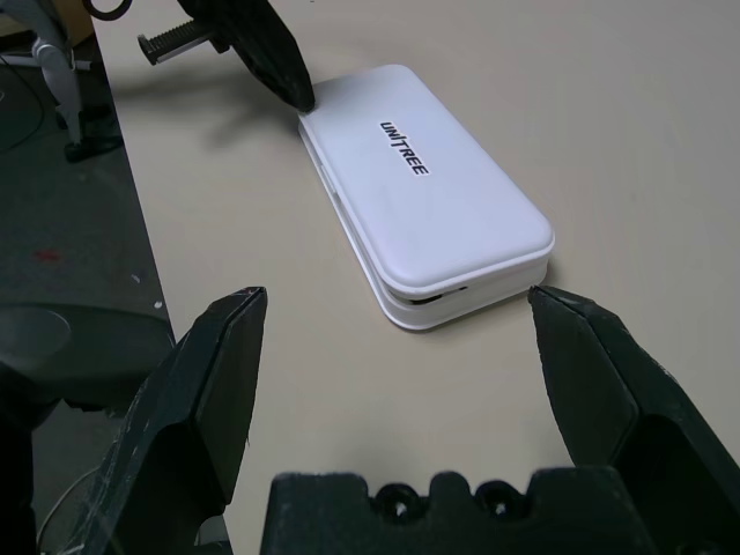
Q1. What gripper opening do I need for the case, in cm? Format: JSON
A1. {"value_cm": 8.8}

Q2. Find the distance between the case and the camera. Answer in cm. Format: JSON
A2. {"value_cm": 21.1}

